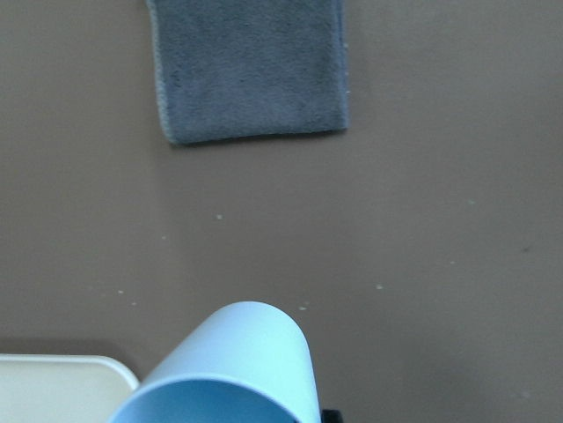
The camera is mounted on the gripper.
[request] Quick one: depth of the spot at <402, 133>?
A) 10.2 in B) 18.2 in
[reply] A) 10.2 in
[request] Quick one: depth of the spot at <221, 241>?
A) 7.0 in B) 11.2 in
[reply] B) 11.2 in
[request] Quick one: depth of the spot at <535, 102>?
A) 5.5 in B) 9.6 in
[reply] B) 9.6 in
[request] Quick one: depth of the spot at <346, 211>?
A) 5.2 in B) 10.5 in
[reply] B) 10.5 in
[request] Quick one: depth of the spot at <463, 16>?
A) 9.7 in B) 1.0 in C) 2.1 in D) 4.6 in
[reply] A) 9.7 in
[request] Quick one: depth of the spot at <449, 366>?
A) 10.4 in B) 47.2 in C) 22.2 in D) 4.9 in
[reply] A) 10.4 in
